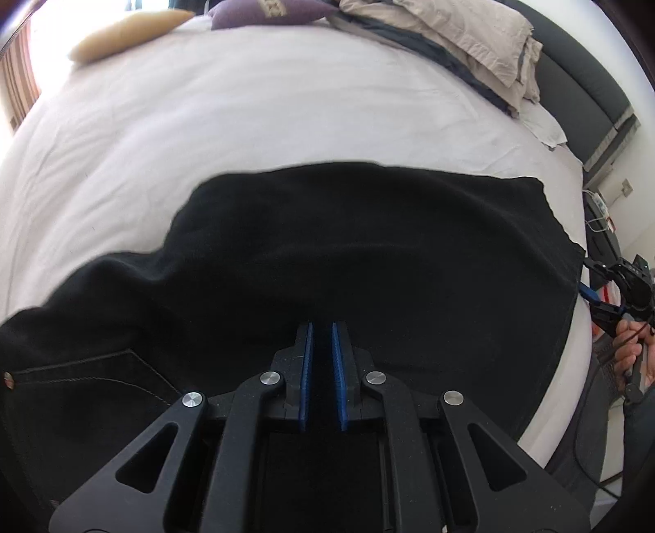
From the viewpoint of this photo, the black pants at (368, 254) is 15 centimetres away.
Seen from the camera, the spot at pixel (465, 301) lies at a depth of 15 centimetres.
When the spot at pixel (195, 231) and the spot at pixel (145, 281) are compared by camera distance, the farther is the spot at pixel (195, 231).
